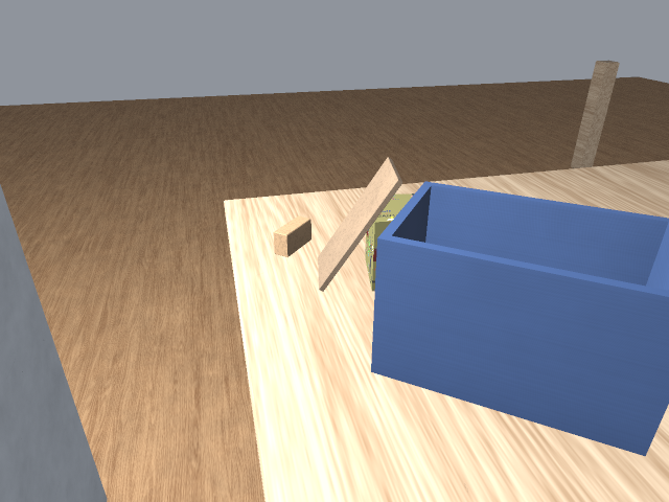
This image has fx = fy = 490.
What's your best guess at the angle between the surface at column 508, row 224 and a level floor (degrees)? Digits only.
90

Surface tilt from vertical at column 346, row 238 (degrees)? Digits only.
32

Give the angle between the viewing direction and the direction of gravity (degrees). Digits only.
62

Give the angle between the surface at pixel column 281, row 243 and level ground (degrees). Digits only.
90

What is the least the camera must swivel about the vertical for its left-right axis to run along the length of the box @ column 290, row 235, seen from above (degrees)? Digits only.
61

